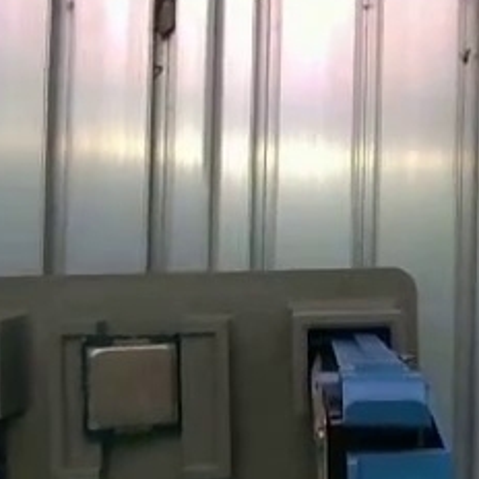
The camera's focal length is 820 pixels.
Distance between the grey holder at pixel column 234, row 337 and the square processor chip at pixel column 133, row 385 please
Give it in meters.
Around 0.040 m.
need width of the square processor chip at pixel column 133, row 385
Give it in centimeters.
Around 3.3 cm.
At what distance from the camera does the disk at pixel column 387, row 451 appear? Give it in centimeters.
Around 15.8 cm.
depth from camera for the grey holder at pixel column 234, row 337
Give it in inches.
Around 12.1 in.
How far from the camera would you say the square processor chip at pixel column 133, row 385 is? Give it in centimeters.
Around 29.7 cm.
